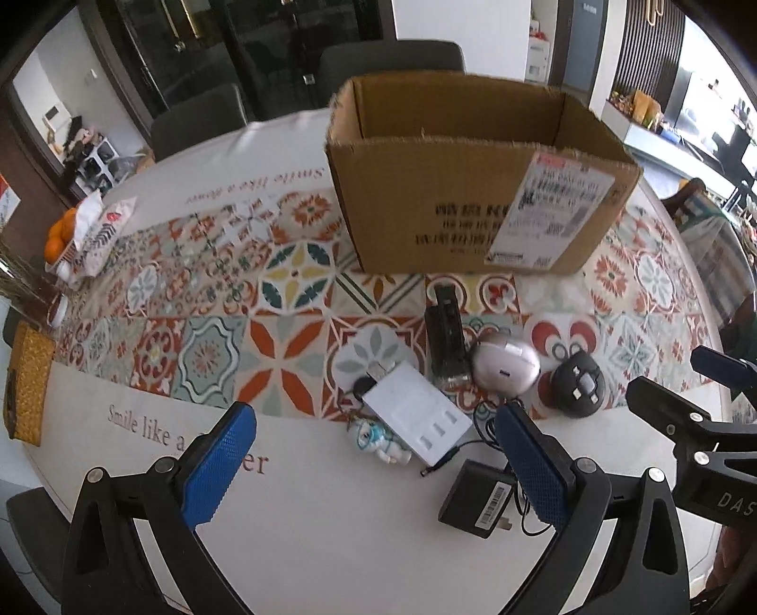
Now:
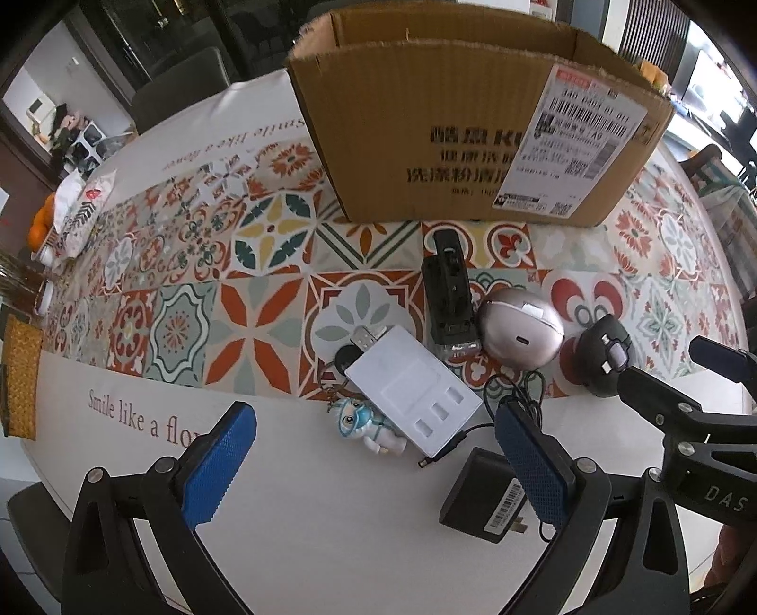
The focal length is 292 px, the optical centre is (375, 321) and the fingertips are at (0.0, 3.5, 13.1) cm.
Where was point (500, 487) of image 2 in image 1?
[488, 490]
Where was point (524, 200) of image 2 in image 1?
[510, 257]
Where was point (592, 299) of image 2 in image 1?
[568, 337]
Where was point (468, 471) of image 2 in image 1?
[461, 478]
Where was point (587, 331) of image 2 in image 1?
[562, 365]
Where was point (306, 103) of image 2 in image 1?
[339, 181]
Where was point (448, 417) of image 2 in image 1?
[445, 434]
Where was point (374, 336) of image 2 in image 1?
[385, 369]
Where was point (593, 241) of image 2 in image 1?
[571, 287]
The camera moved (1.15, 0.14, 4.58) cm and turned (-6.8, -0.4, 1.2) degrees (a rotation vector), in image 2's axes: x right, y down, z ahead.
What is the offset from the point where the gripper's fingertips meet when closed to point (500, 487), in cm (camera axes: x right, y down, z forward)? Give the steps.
In image 1: (488, 490)
Lens distortion: too large to triangulate
Depth by eye: about 13.3 cm
Right of the camera: about 7.0 cm
Down from the camera: about 9.2 cm
Offset = (right, down, depth) - fingertips = (7.0, 9.2, 13.3) - (0.0, 3.5, 13.1) = (7.0, 5.7, 0.2) cm
Would the fingertips close on that exact spot? no
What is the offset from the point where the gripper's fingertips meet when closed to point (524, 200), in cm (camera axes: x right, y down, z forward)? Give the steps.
In image 1: (510, 257)
Lens distortion: too large to triangulate
Depth by eye: about 18.0 cm
Right of the camera: about 10.9 cm
Down from the camera: about -8.9 cm
Offset = (right, down, depth) - fingertips = (10.9, -8.9, 18.0) - (0.0, 3.5, 13.1) = (10.9, -12.4, 4.9) cm
Would the fingertips close on that exact spot? no
